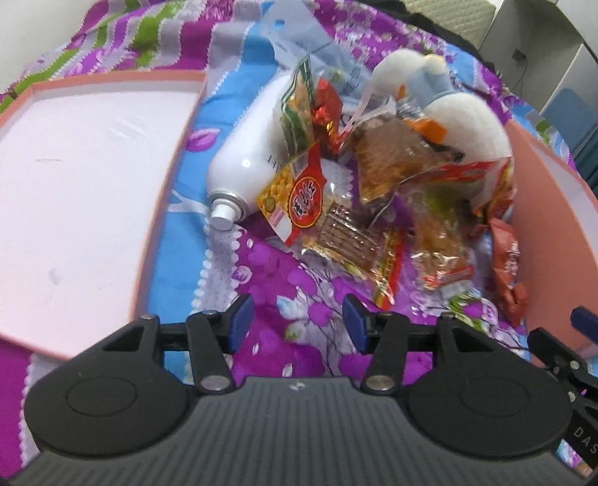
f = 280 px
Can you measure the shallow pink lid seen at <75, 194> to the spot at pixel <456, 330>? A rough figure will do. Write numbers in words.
twenty-nine centimetres

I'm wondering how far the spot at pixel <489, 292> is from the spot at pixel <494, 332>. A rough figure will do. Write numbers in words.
six centimetres

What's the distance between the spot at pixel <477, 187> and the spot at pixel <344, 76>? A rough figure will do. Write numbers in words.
twenty-four centimetres

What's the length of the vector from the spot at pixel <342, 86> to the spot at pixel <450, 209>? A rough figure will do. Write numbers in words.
twenty-two centimetres

